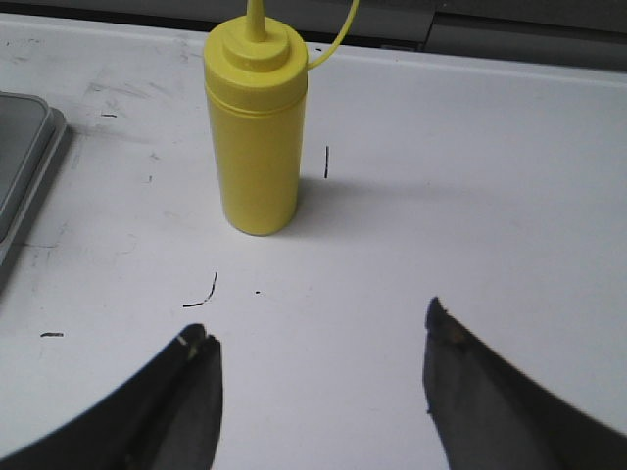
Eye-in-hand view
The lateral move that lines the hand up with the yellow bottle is 1.3 in to the left.
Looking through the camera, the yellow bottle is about 10.4 in away.
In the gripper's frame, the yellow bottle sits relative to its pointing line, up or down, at 2.5 in up.
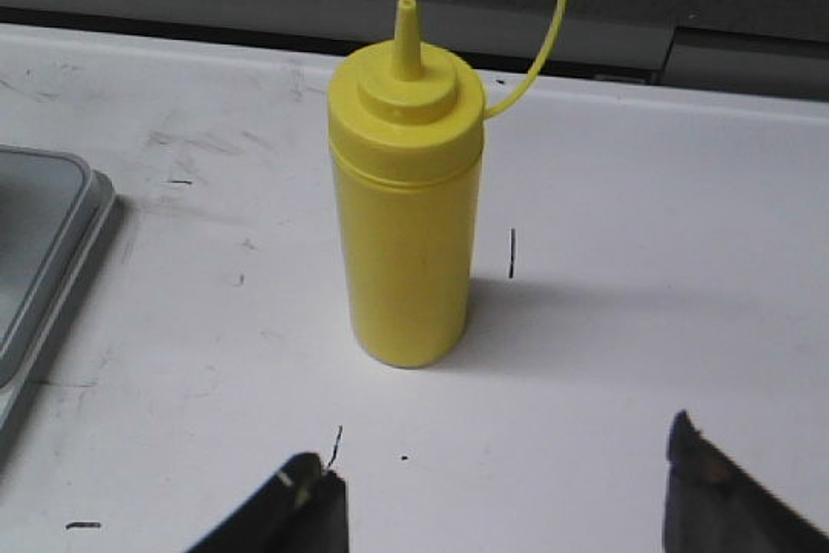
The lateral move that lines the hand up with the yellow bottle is 1.3 in to the left.
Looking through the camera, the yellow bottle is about 10.9 in away.
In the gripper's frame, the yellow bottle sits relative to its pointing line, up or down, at 1.4 in up.
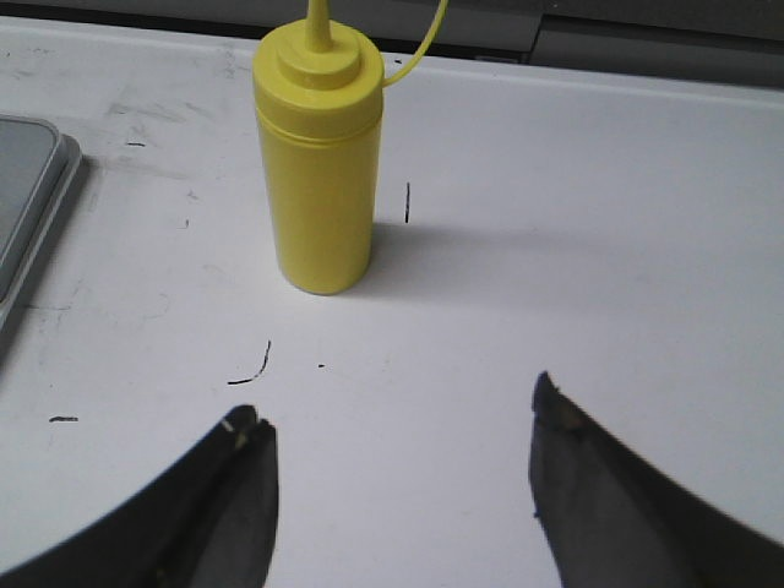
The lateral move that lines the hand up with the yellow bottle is 1.3 in to the left.
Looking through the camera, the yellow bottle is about 10.5 in away.
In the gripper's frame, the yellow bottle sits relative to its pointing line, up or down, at 2.3 in up.
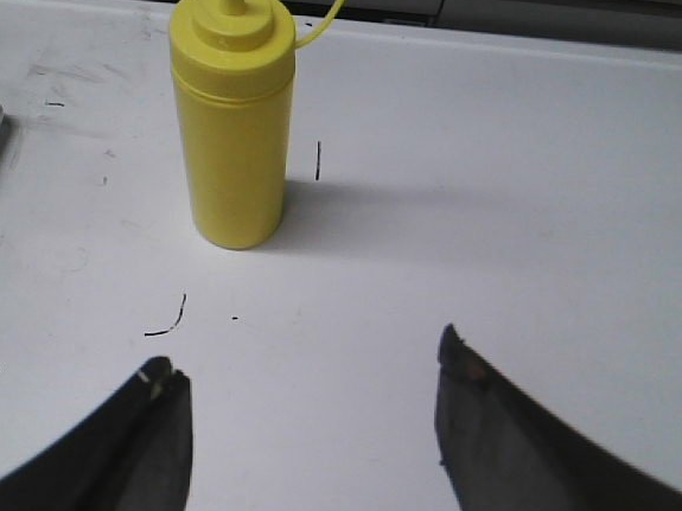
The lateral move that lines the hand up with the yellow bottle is 1.3 in to the left.
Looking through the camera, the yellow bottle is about 10.4 in away.
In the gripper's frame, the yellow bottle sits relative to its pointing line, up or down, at 2.5 in up.
